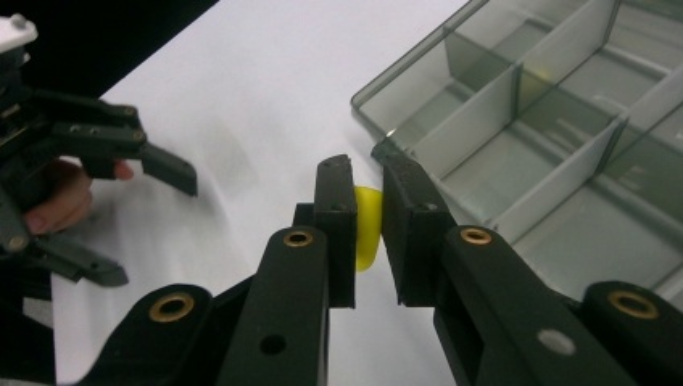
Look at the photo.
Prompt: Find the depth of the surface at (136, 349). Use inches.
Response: Close to 2.0 inches.

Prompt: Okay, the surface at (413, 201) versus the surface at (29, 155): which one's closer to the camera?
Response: Closer: the surface at (413, 201)

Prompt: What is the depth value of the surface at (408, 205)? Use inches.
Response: Maybe 3.2 inches.

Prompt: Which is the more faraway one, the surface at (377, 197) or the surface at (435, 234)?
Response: The surface at (377, 197) is further.

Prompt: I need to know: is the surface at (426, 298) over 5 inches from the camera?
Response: No

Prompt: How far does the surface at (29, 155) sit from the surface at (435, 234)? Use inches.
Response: Around 9.1 inches, point to point.

